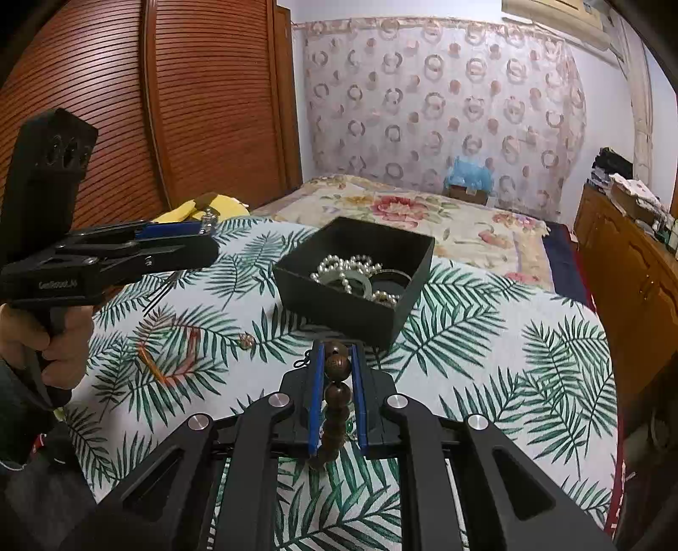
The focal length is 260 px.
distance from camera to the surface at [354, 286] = 29.3cm
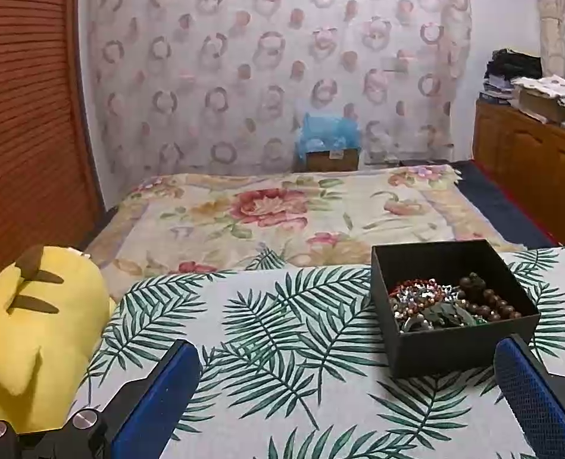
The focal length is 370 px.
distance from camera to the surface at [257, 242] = 105.8cm
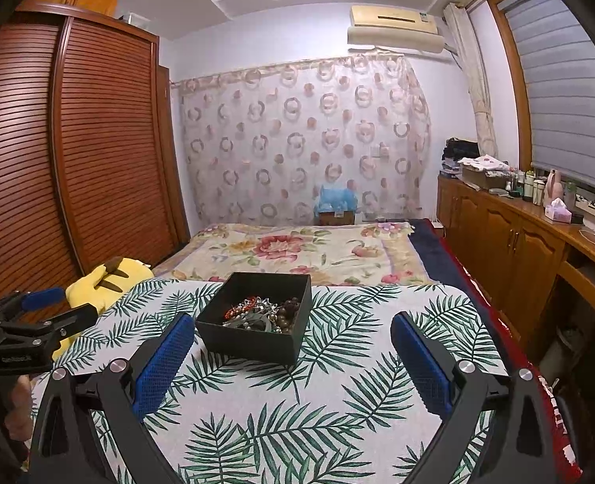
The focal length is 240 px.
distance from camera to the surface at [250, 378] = 25.4cm
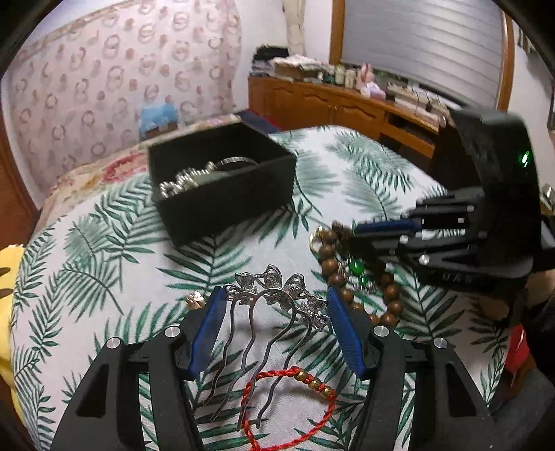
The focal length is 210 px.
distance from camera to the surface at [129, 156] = 92.5cm
